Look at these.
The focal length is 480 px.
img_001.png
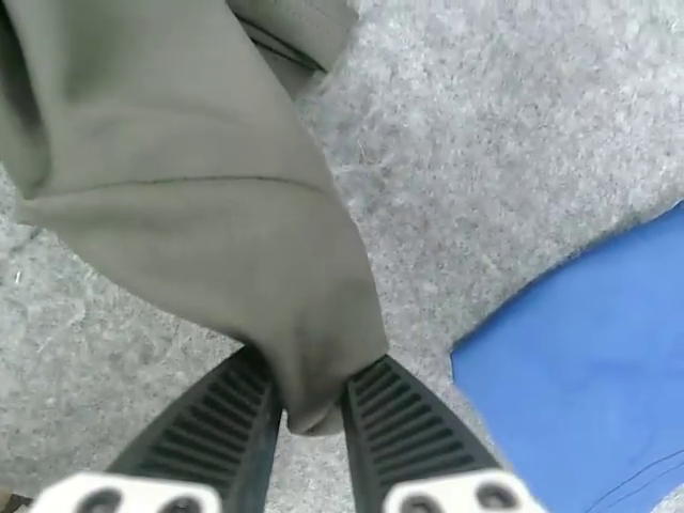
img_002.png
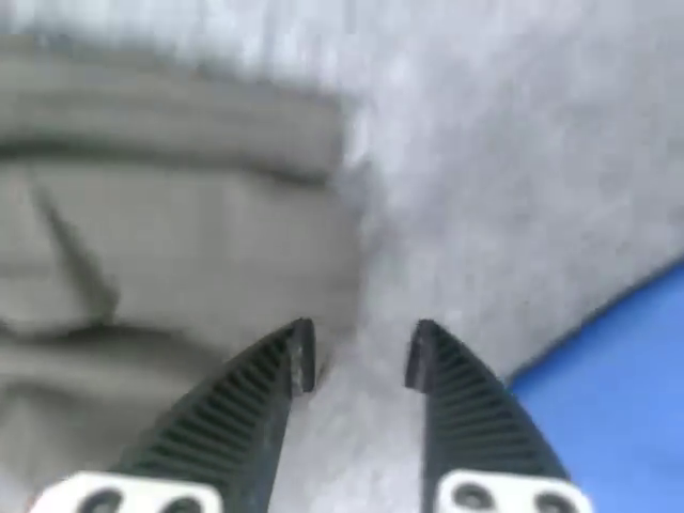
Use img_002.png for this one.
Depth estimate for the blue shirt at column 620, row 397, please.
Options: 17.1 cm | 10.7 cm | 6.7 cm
17.1 cm

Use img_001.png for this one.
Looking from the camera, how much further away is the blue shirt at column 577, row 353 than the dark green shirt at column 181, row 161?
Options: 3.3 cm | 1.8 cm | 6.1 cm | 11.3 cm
11.3 cm

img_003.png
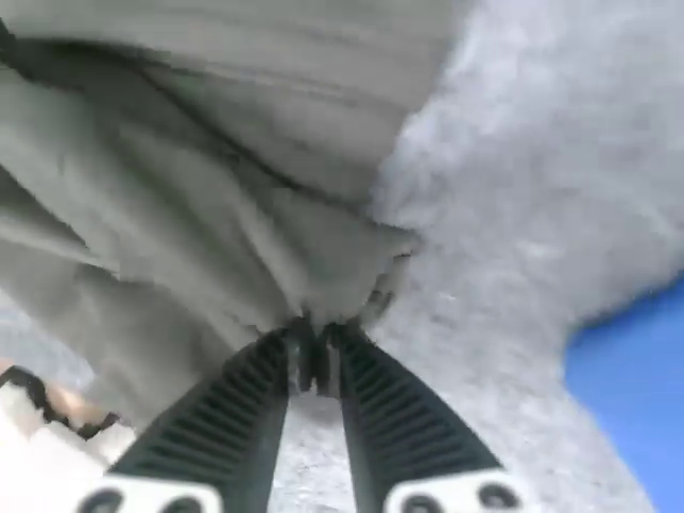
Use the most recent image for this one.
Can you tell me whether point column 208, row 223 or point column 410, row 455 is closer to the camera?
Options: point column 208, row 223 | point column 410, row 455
point column 410, row 455

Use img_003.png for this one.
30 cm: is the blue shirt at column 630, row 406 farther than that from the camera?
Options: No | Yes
No

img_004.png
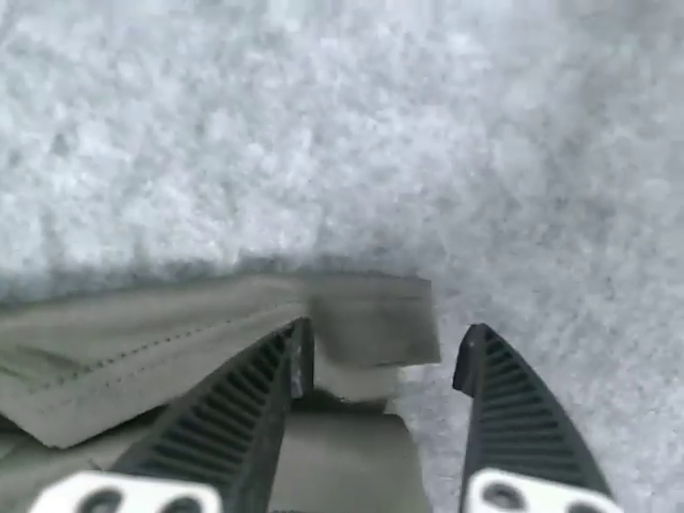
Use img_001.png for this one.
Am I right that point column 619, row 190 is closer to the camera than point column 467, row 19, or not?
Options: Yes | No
No

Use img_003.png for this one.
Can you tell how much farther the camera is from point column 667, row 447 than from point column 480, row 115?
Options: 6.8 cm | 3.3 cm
3.3 cm

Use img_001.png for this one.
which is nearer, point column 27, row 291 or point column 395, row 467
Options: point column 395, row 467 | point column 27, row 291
point column 395, row 467

